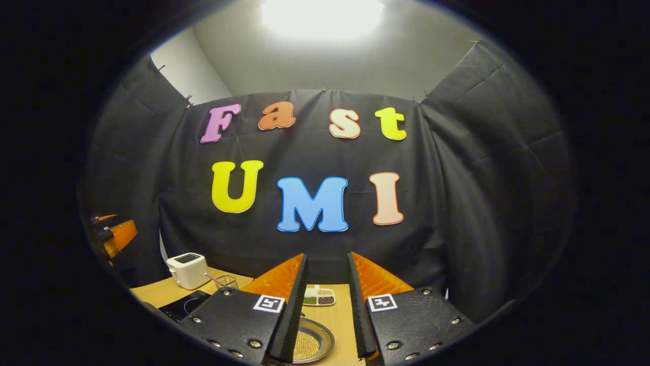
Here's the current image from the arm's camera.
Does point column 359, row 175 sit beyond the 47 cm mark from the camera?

Yes

